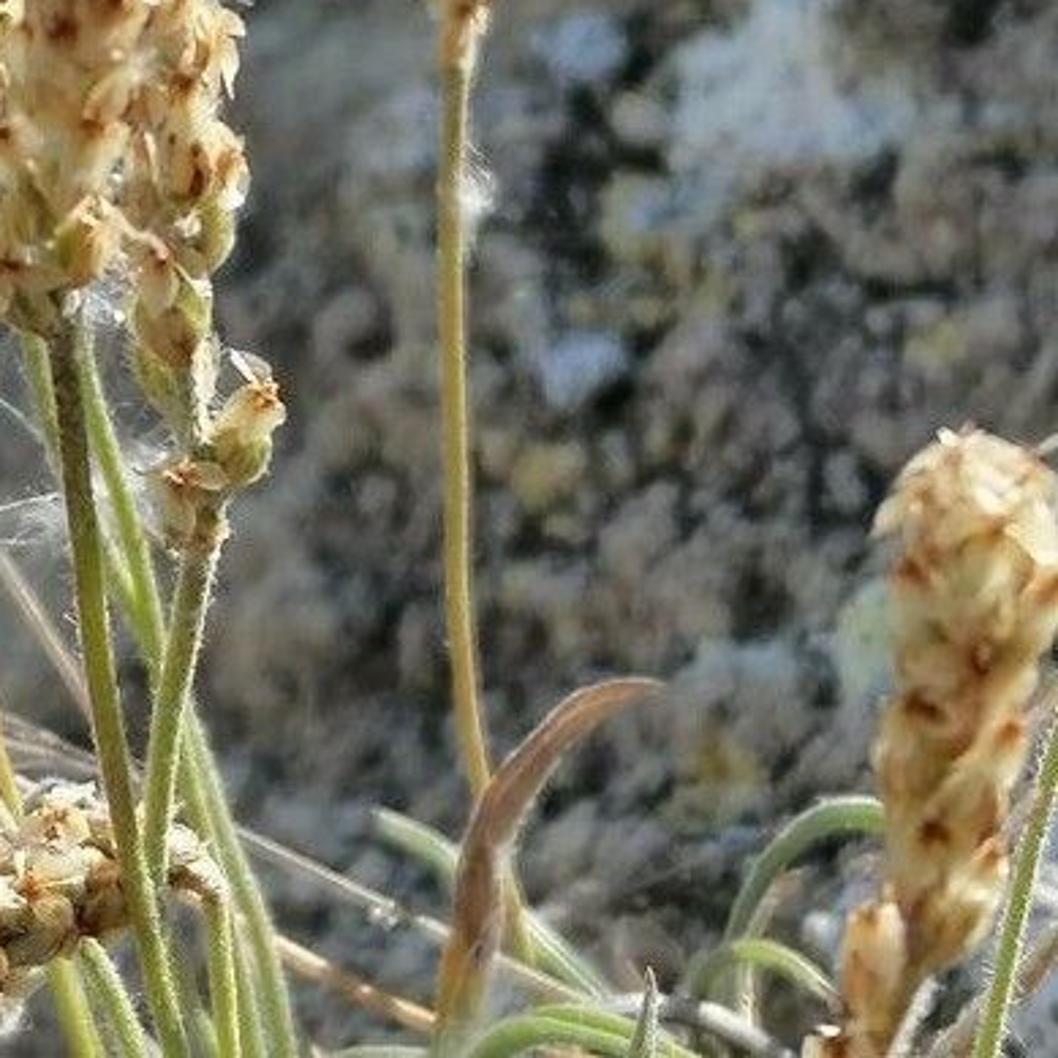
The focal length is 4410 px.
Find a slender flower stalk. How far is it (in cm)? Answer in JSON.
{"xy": [463, 12], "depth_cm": 24.2}
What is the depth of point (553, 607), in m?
0.291
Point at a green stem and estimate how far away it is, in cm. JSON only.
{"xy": [458, 417], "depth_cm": 25.2}
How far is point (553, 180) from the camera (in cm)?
31.2
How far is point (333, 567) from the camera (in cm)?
30.1
